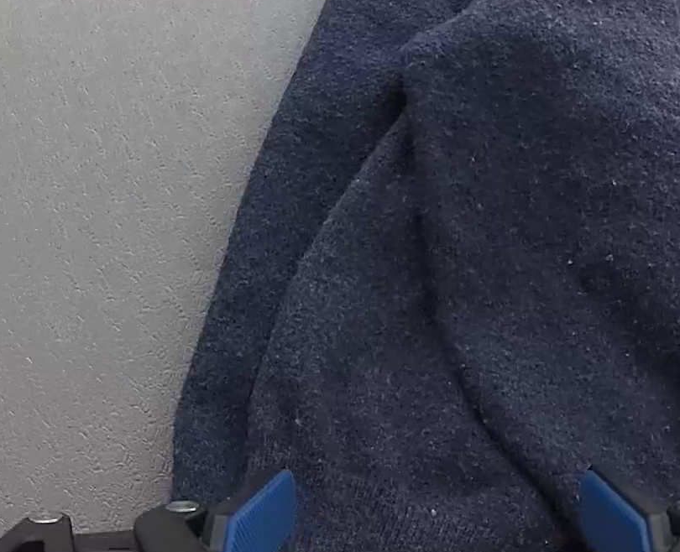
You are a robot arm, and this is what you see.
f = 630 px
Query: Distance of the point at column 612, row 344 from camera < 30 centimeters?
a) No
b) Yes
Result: b) Yes
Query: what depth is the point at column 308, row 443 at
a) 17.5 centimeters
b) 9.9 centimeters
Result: a) 17.5 centimeters
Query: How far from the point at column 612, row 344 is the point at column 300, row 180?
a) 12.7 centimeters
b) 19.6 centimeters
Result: a) 12.7 centimeters
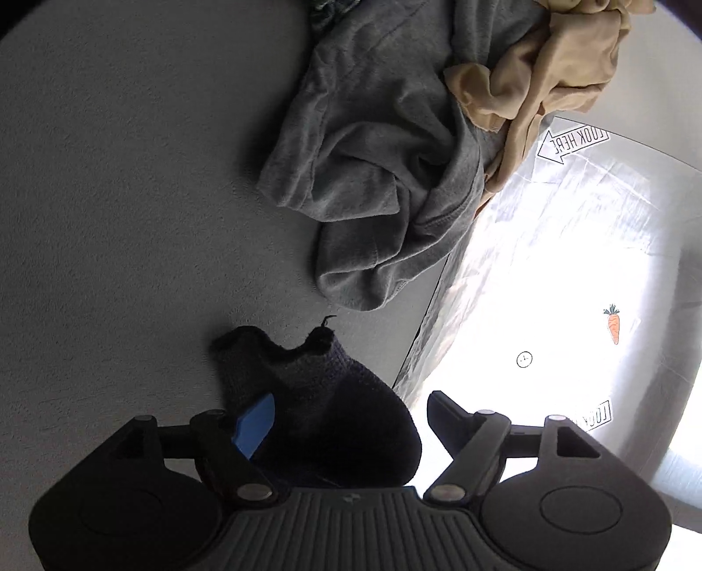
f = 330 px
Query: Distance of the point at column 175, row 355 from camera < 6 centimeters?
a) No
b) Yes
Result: a) No
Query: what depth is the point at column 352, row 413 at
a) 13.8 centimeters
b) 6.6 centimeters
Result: a) 13.8 centimeters
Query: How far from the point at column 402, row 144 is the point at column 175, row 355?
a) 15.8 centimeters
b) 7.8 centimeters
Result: a) 15.8 centimeters
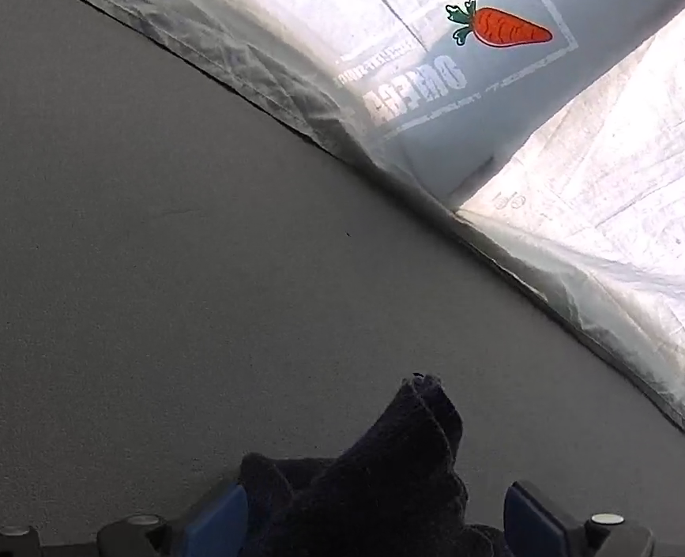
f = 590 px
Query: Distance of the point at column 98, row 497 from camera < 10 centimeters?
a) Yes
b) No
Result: b) No
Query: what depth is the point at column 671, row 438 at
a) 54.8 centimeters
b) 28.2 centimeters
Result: a) 54.8 centimeters
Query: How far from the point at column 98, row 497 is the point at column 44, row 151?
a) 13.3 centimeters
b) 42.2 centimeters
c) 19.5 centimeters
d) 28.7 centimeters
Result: c) 19.5 centimeters
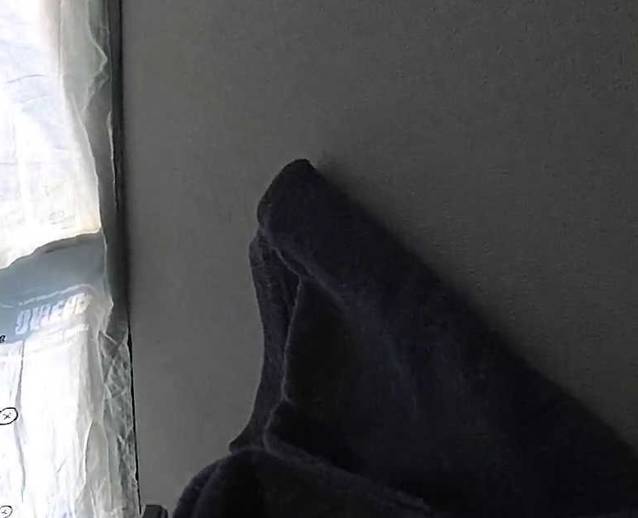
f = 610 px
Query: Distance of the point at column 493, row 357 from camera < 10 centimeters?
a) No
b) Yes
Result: a) No
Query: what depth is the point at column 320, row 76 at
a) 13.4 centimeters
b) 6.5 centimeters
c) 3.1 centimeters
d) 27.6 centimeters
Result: d) 27.6 centimeters
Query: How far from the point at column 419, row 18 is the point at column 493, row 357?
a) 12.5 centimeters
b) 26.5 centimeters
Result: a) 12.5 centimeters
